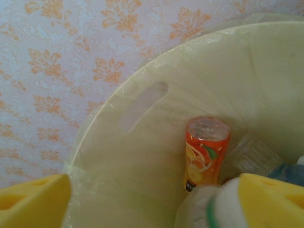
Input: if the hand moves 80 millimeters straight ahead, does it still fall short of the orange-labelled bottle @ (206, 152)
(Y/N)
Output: Y.
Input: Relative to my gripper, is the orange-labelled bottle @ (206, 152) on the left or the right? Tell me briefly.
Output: Aligning the TCP with the orange-labelled bottle @ (206, 152) requires a shift to the right.
